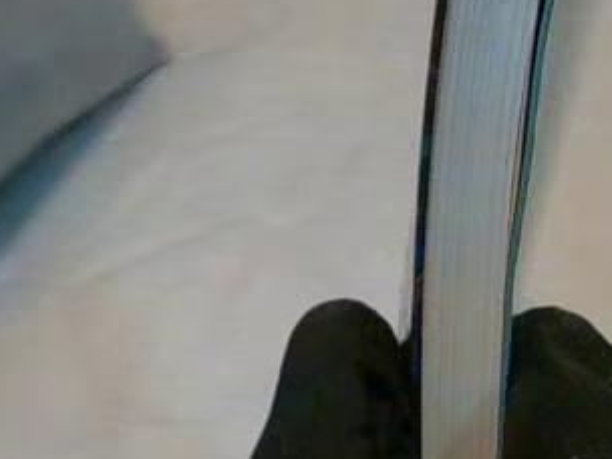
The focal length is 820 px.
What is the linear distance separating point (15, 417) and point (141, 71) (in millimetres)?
261

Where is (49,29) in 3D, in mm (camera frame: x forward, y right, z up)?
(464, -139, 108)

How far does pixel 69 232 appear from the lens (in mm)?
470

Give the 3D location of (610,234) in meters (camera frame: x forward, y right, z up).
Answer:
(0.400, 0.153, -0.003)

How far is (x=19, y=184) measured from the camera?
48.5cm

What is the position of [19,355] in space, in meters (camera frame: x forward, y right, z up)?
(0.400, -0.136, -0.061)

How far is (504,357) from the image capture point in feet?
0.248

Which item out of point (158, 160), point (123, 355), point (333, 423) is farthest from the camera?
point (158, 160)

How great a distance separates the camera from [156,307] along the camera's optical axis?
0.409 meters

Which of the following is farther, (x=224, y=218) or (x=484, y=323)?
(x=224, y=218)

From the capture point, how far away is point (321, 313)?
90 mm

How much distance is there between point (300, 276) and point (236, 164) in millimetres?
122

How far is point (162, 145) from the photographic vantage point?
1.753 feet

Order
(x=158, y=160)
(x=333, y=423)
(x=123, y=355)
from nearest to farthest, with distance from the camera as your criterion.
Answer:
(x=333, y=423) → (x=123, y=355) → (x=158, y=160)

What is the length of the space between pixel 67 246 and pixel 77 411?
120mm

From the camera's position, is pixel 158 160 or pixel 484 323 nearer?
pixel 484 323

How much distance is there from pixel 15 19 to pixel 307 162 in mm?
173

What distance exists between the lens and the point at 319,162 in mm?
492

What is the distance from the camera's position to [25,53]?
1.449 feet

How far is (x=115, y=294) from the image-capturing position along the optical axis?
0.422m

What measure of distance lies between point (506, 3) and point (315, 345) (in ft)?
0.125
